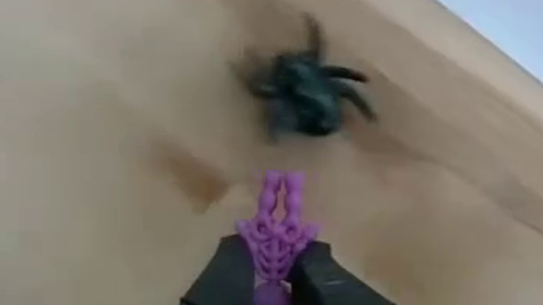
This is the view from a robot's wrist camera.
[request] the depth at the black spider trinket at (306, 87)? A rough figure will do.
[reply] 12cm
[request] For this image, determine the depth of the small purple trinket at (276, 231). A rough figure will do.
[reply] 11cm
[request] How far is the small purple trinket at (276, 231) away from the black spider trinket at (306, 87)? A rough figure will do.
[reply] 4cm
